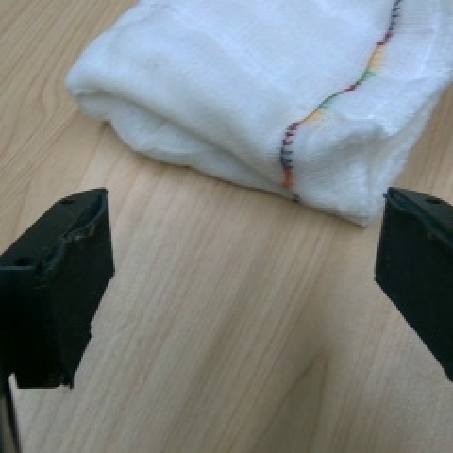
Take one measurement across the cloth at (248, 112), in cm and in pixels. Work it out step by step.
Physical size ~ 13.6 cm
Opposite edges: (85, 112), (429, 112)
Size in pixels = 429 - 85 = 344 px
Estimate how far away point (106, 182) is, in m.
0.169
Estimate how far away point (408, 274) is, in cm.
9.2
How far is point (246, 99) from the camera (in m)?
0.143
